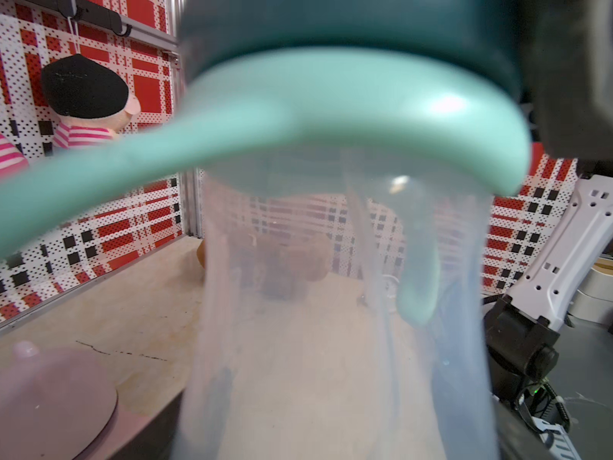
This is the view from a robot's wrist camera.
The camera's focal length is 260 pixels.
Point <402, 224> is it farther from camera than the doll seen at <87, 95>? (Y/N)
N

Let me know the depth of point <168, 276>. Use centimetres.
Maybe 59.9 cm.

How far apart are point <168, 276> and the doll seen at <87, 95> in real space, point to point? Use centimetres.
33.6 cm or so.

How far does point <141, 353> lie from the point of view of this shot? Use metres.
Roughly 0.417 m.

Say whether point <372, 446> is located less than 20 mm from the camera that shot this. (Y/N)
N

